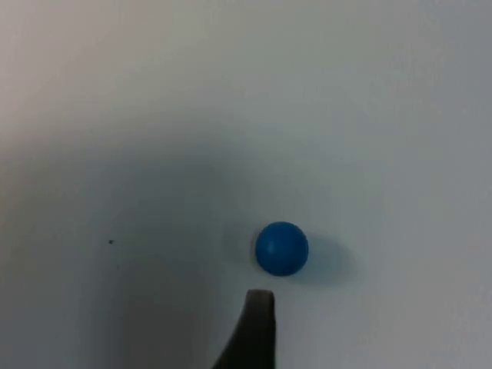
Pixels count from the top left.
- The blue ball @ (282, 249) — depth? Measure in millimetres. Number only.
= 360
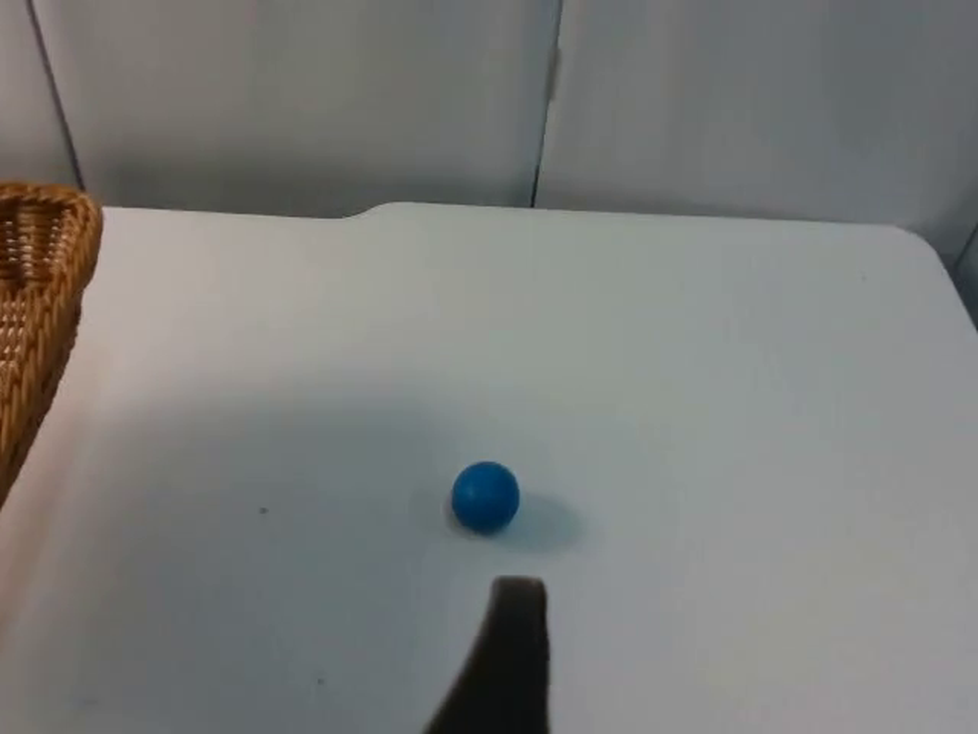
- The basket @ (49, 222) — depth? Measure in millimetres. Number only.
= 527
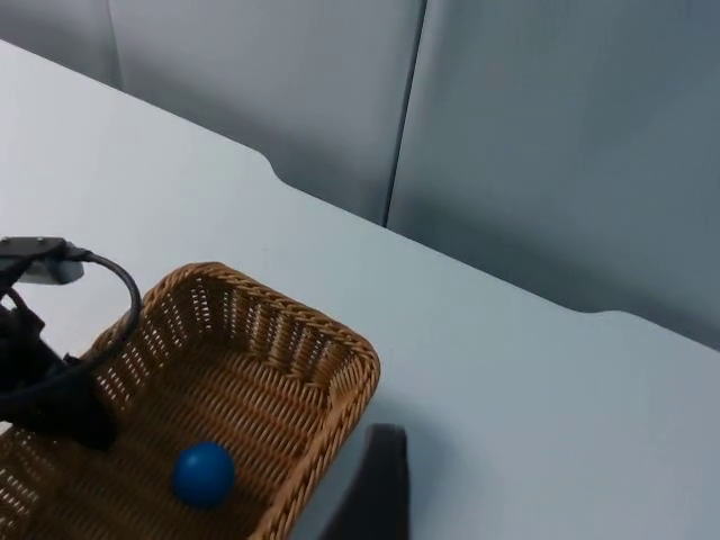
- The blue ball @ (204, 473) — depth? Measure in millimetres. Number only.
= 482
